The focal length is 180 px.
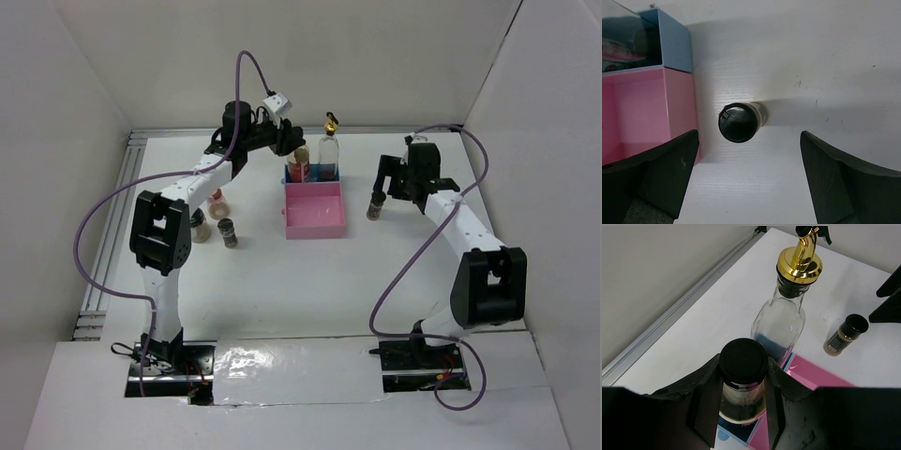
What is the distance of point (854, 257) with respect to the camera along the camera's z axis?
1.932 ft

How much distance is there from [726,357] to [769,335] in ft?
0.310

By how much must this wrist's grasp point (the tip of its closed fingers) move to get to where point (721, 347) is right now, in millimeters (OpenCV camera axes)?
(-59, 0, 248)

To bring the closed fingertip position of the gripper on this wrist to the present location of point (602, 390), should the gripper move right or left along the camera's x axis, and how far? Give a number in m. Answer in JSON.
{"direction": "left", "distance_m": 0.022}

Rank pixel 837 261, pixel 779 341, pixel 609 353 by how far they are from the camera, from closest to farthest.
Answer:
1. pixel 779 341
2. pixel 609 353
3. pixel 837 261

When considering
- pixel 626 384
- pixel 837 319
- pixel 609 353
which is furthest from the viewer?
pixel 837 319

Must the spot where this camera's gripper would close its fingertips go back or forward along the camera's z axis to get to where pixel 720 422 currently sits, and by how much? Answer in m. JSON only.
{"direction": "forward", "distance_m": 0.110}

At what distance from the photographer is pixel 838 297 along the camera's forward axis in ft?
1.626

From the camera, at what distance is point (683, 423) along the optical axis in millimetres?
63

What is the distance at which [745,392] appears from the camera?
12.8cm

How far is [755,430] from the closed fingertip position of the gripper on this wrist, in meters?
0.154

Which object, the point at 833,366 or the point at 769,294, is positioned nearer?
the point at 833,366

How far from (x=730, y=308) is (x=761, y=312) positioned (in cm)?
26.3

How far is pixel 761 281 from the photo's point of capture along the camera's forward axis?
506 mm

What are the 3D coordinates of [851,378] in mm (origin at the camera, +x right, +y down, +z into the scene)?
(209, 81, 382)

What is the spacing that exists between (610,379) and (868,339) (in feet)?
1.844

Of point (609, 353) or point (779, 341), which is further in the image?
point (609, 353)

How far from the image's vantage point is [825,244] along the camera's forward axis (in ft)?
1.994

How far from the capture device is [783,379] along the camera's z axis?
94 millimetres

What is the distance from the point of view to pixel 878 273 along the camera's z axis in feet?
1.835

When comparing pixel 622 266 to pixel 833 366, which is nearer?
pixel 622 266

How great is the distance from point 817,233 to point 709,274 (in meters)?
0.448

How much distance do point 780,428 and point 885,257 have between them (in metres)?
0.678

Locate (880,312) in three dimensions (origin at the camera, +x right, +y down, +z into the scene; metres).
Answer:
(0.186, -0.039, 0.262)

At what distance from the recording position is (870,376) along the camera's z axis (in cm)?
38.7

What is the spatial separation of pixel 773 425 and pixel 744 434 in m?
0.190

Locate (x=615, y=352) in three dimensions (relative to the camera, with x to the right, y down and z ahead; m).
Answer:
(-0.286, 0.026, 0.382)
